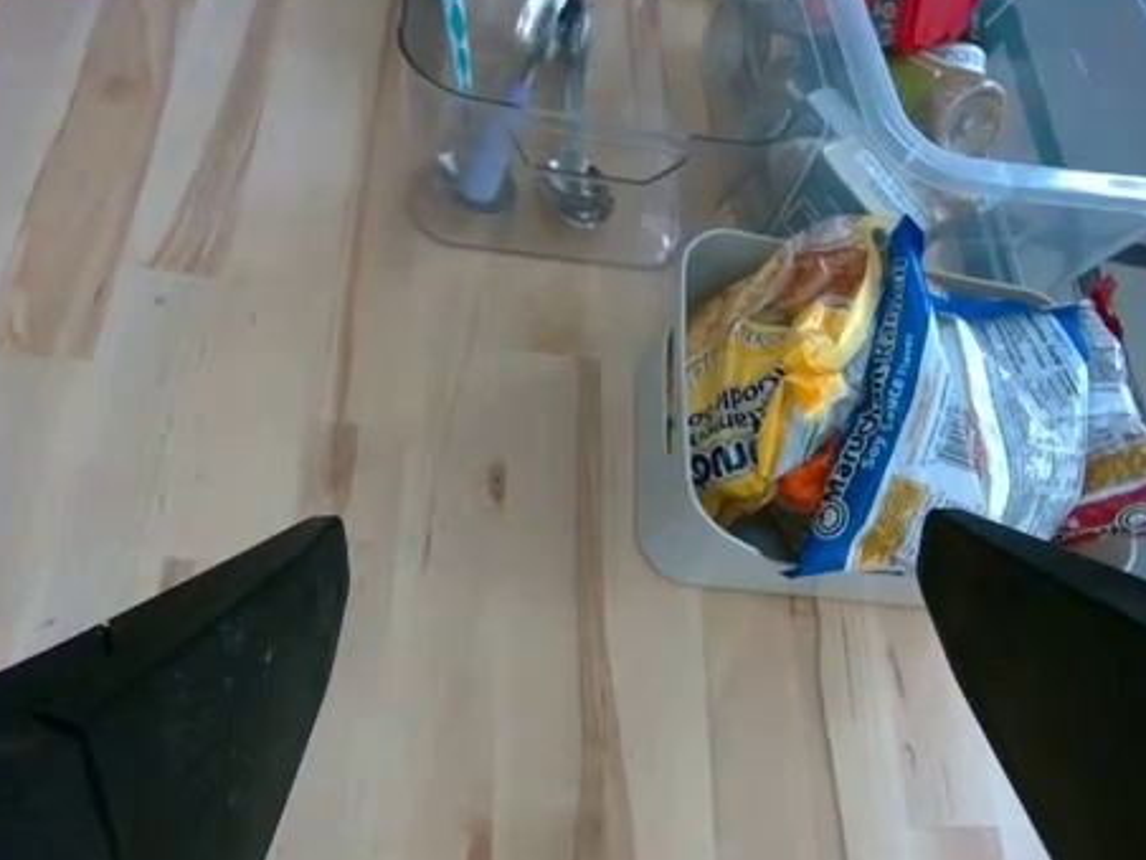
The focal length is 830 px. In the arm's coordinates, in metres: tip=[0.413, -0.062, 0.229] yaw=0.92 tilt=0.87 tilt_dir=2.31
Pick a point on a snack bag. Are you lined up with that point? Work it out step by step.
Snack bag: pixel (779, 331)
Going straight down, the gripper lands at: (474, 753)
Offset right in the picture ≈ 0.095 m
Offset up in the picture ≈ 0.139 m
Picture right, in the arm's axes = (cos(yaw), sin(yaw)) = (cos(0.92), sin(0.92)) = (0.606, 0.796)
Picture up, in the arm's axes = (-sin(yaw), cos(yaw)) = (-0.796, 0.606)
Move = offset right × picture right + offset up × picture up = 0.095 × (0.606, 0.796) + 0.139 × (-0.796, 0.606) = (-0.053, 0.160) m
Goal = tip + move = (0.413, -0.062) + (-0.053, 0.160) = (0.360, 0.098) m
Length of the move = √((-0.053)² + 0.160²) = 0.169 m
Lined up (within 0.02 m)? 0.169 ≥ 0.02, so no
